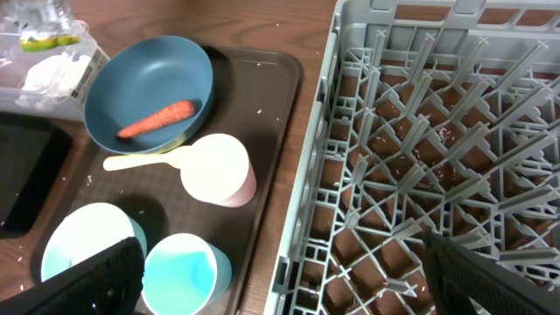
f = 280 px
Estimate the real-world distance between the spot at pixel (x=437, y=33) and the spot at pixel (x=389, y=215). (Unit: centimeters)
Roughly 24.3 centimeters.
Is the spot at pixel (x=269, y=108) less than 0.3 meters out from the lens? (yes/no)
No.
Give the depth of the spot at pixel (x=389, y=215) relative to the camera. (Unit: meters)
Roughly 0.328 meters.
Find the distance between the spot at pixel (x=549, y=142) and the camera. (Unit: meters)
Roughly 0.260 meters.
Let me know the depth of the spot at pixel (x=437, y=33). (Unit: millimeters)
Roughly 365 millimeters.
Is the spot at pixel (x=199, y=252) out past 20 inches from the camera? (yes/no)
No.
